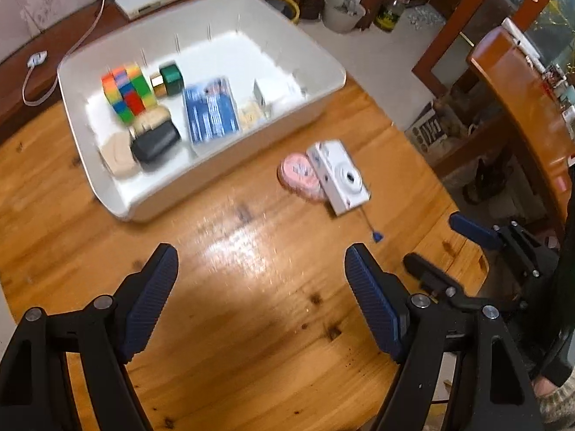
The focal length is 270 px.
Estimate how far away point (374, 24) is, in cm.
148.9
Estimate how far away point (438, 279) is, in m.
0.118
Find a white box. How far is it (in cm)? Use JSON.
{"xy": [269, 92], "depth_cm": 32.5}
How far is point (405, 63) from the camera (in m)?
1.374
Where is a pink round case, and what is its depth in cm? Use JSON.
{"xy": [298, 174], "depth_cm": 30.0}
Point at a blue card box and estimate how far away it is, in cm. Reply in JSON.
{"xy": [211, 111], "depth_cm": 27.3}
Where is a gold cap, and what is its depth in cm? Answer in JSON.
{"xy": [158, 85], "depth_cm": 31.3}
